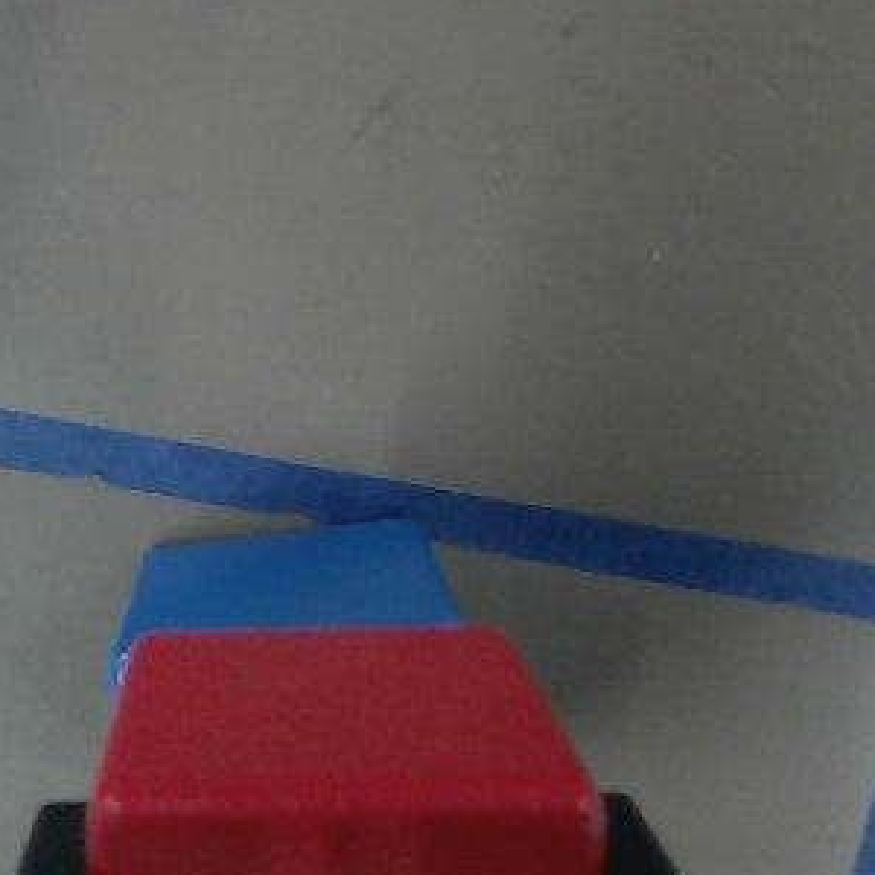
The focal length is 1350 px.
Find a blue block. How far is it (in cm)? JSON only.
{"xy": [281, 584], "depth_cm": 20.7}
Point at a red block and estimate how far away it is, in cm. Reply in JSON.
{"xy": [342, 853], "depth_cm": 12.4}
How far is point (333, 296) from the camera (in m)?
0.23
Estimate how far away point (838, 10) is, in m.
0.22
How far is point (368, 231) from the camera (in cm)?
22.3
